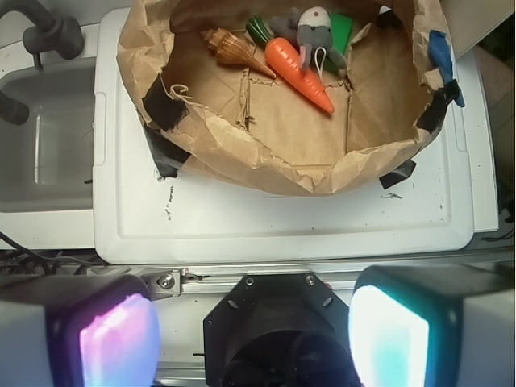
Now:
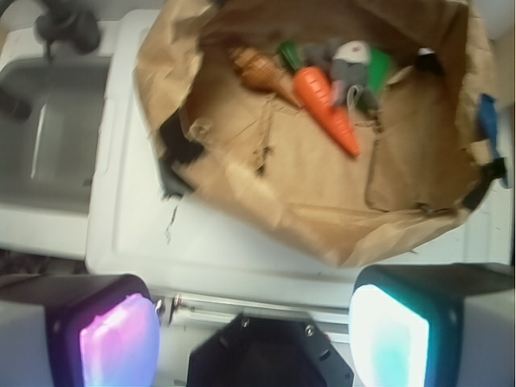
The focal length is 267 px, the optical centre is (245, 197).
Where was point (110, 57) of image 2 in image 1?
[95, 56]
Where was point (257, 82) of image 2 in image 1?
[232, 57]
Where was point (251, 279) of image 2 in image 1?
[250, 242]
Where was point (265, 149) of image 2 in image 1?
[247, 118]
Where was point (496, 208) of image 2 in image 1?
[474, 147]
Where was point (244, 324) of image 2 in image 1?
[249, 283]
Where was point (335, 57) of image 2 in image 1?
[299, 24]
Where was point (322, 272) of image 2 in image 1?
[316, 227]
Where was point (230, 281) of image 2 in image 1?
[231, 246]
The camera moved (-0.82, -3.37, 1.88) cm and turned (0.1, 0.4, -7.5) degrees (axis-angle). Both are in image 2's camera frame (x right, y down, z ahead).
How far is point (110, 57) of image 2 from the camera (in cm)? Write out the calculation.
Match in image 1: (95, 56)
Lens distortion: too large to triangulate
Depth ≈ 29.6 cm
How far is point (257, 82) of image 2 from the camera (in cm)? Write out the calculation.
Match in image 1: (232, 57)
Lens distortion: small
Without the rotation = (232, 57) rotated by (-0.1, -0.4, 7.5) degrees = (248, 57)
Parallax in y = 57 − 82 = -25 px
Pixels from centre = 57 − 197 = -140 px
Depth = (focal length × move down − pixels from centre × move ahead) / parallax = (267 × (-3.37) − (-140) × 1.88) / (-25) = (-899.79 − (-263.2)) / (-25) = -636.59 / (-25) = 25.5 cm
